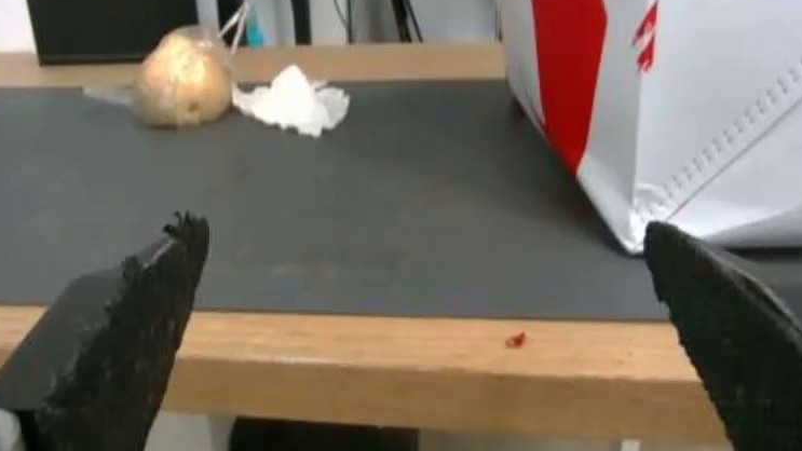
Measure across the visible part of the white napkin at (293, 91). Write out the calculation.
Actual size ≈ 5.5 cm
Opposite edges: (278, 126), (302, 72)
Size in the image = sqrt((302 - 278)^2 + (126 - 72)^2) = 59 px
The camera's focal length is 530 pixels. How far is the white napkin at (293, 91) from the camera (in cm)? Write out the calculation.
Depth = focal length * actual size / size in the image = 530 * 5.5 / 59 = 49.4 cm
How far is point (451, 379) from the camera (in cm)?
21.8
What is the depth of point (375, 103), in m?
0.539
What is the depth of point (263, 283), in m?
0.272
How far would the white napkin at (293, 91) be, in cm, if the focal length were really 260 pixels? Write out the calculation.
Depth = focal length * actual size / size in the image = 260 * 5.5 / 59 = 24.2 cm
